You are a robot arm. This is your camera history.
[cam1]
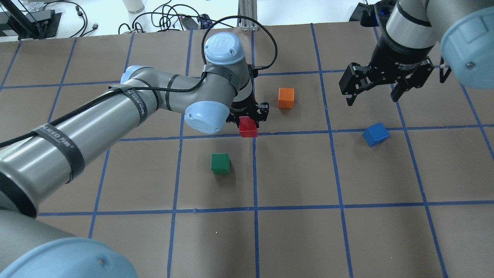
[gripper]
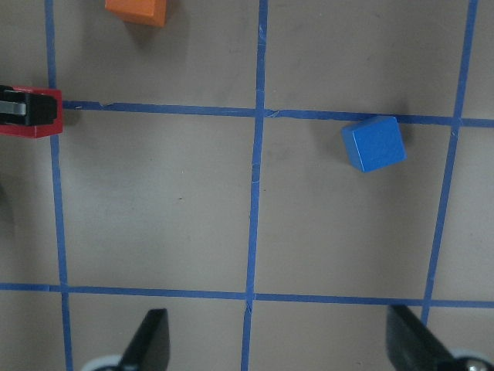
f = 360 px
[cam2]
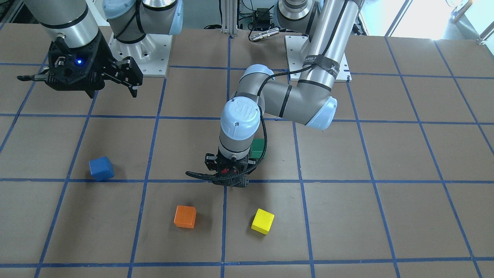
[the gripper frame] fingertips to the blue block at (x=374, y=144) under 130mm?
no
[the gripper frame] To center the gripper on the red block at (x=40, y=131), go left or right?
left
